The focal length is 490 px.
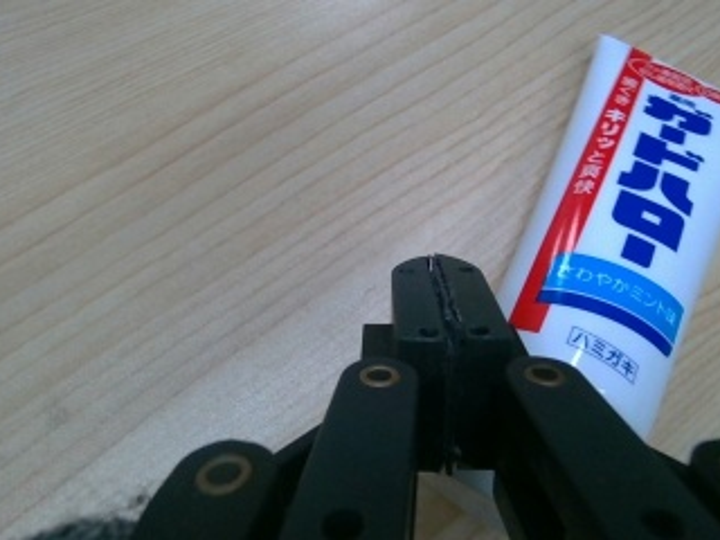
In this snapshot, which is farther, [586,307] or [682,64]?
[682,64]

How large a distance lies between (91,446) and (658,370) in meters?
0.141

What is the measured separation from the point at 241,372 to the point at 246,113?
0.277 ft

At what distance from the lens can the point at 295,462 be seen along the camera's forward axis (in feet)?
0.216

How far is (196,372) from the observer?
130 millimetres

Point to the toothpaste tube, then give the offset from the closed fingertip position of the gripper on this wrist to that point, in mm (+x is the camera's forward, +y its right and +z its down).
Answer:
(624, 212), offset (11, 55, -23)

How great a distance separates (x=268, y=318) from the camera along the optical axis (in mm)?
135

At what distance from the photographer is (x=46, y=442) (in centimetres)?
12.5

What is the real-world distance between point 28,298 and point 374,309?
9.7 cm

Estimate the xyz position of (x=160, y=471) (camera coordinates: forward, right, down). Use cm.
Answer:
(12.1, -4.9, 4.9)

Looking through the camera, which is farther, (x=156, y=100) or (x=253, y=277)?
(x=156, y=100)

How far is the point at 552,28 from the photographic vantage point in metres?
0.173

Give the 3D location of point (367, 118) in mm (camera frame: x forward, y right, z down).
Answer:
(160, 3, -50)

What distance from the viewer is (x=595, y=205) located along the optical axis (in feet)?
0.416

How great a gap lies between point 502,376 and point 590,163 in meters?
0.087

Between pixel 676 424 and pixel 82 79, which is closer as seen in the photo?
pixel 676 424

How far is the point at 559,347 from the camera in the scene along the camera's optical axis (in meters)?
0.115

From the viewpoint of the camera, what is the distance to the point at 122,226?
14.7cm
